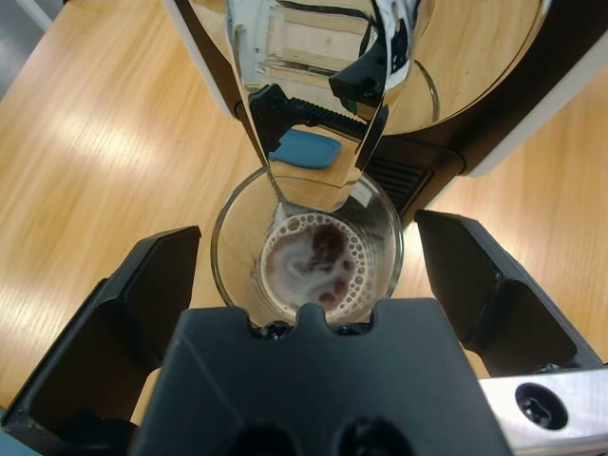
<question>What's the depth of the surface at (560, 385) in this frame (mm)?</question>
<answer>49 mm</answer>
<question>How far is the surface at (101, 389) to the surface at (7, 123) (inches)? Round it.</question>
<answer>14 in</answer>
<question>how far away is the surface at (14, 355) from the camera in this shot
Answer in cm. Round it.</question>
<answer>21 cm</answer>
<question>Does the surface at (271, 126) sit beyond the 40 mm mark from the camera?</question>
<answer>yes</answer>
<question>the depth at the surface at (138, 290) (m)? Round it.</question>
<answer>0.08 m</answer>
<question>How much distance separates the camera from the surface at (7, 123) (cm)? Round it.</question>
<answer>26 cm</answer>
